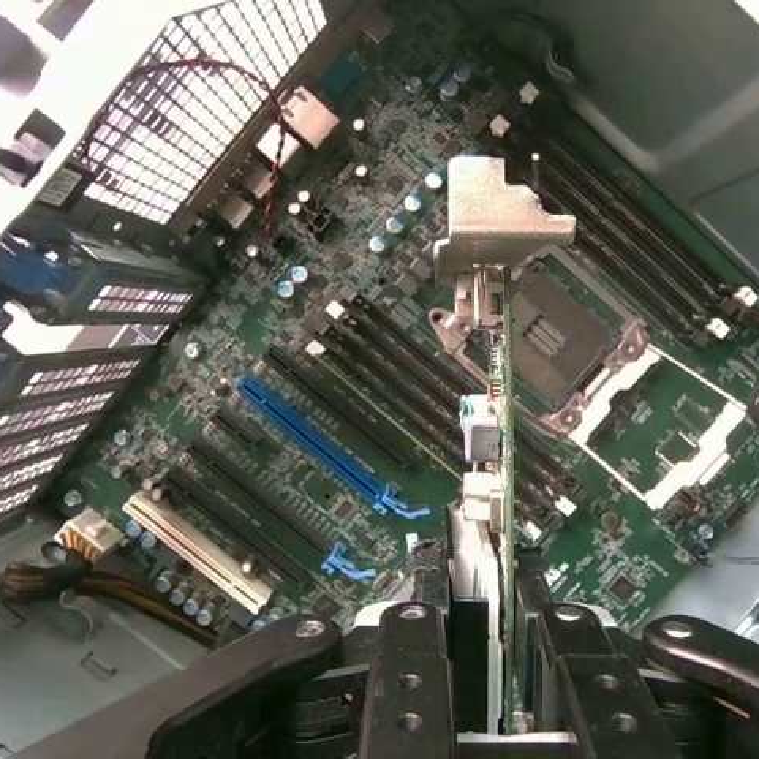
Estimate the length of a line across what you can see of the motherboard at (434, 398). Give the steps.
Real size ≈ 29.2 cm
Edges: (229, 234), (671, 587)
Size in pixels = √((671 − 229)² + (587 − 234)²) = 566 px
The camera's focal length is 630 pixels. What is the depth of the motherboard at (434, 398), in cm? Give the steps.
Depth = focal length × real size ÷ size in pixels = 630 × 29.2 ÷ 566 = 32.5 cm
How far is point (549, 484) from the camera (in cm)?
31.9
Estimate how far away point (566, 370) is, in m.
0.315
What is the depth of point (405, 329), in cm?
31.3
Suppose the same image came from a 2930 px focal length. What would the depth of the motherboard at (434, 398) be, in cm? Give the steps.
Depth = focal length × real size ÷ size in pixels = 2930 × 29.2 ÷ 566 = 151.2 cm
